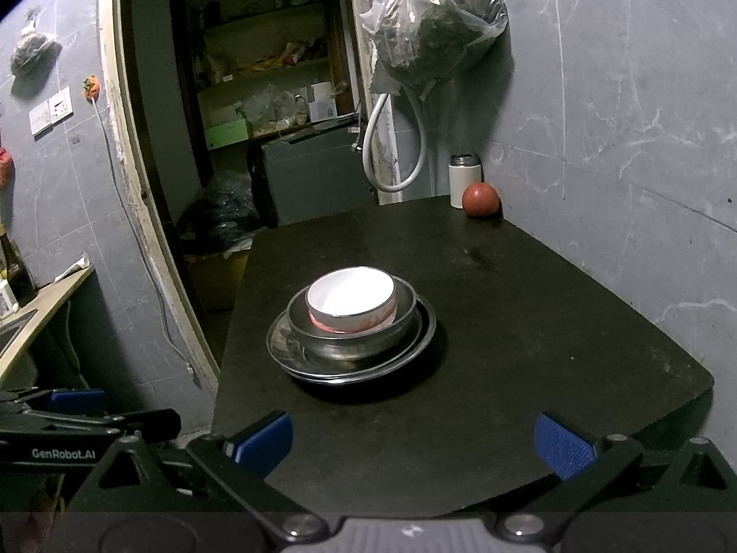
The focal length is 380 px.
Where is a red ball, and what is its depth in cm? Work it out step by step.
Position in the image: (481, 200)
Opposite edges: (461, 200), (500, 200)
Size in the image = 500 − 461 = 39 px
Physical size ≈ 7.5 cm
Distance from the camera = focal length × physical size / size in the image = 380 × 7.5 / 39 = 73.1 cm
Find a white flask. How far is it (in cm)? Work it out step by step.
Position in the image: (464, 181)
Opposite edges: (448, 181), (482, 180)
Size in the image = √((482 − 448)² + (181 − 180)²) = 34 px
Physical size ≈ 7.0 cm
Distance from the camera = focal length × physical size / size in the image = 380 × 7.0 / 34 = 78.2 cm
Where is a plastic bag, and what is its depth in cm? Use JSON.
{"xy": [440, 30], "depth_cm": 47.2}
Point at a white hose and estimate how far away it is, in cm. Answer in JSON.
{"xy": [368, 149], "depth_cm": 86.1}
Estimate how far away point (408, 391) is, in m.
0.34
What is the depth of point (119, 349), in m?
1.01
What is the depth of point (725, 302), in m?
0.28
